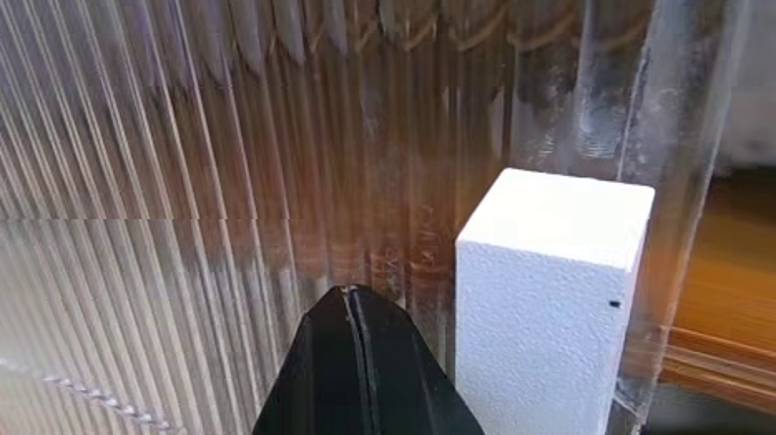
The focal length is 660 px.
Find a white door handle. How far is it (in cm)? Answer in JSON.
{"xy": [554, 356], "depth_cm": 8.4}
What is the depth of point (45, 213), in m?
0.207
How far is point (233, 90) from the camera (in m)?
0.135
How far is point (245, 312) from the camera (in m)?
0.171
